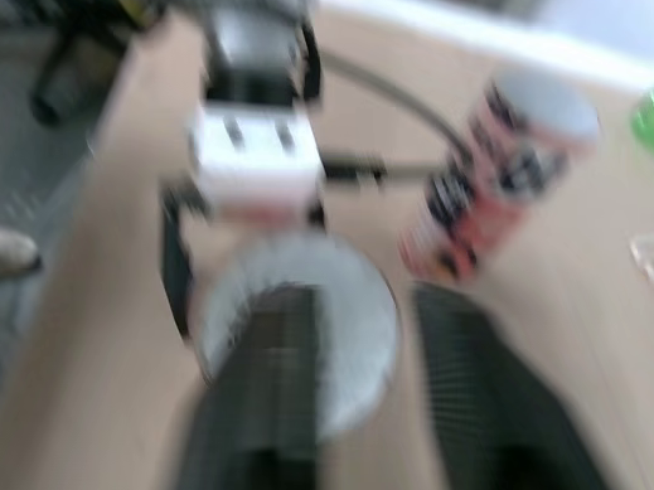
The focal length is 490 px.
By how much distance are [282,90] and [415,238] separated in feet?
0.521

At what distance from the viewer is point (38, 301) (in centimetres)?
26.7

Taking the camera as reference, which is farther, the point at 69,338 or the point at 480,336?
the point at 69,338

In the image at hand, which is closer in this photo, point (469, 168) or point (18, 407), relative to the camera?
point (18, 407)

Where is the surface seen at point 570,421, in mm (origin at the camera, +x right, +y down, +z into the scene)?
(34, 24, 68)

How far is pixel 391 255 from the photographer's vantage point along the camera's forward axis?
0.372 m

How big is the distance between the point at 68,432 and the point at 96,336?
5.2 cm

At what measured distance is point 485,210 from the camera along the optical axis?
0.312m

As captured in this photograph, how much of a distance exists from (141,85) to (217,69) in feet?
0.686

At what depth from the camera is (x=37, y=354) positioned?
9.85 inches

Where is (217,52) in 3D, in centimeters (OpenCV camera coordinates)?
(-5.2, -9.2, 23.4)

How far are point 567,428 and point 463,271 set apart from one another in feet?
0.984

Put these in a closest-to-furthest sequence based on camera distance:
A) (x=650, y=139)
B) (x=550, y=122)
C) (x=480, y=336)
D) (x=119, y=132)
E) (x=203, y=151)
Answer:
(x=480, y=336) < (x=203, y=151) < (x=550, y=122) < (x=119, y=132) < (x=650, y=139)

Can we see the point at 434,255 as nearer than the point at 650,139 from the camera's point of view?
Yes

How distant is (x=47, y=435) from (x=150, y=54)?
33.3cm

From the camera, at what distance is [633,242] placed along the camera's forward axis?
47.9 cm

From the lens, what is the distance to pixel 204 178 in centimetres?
20.6

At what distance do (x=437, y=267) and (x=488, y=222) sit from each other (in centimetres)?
5.4

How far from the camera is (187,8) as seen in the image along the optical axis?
0.229 meters

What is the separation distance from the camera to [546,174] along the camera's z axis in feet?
0.968

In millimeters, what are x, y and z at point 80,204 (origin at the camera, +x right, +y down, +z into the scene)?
(-161, -26, 317)

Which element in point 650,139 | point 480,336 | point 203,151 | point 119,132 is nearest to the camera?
point 480,336

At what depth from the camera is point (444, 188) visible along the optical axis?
32.4 cm
